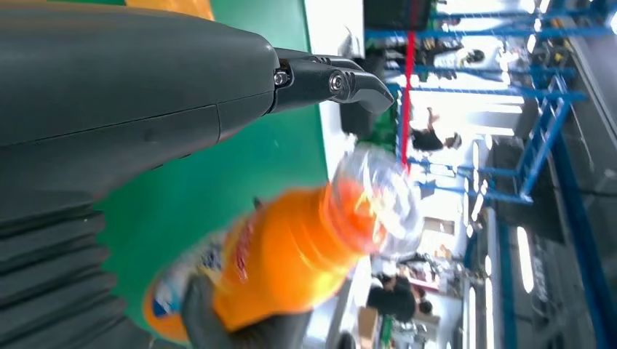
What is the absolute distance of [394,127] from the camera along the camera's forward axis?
2.264 metres

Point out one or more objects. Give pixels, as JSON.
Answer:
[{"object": "raised bottle", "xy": [291, 254]}]
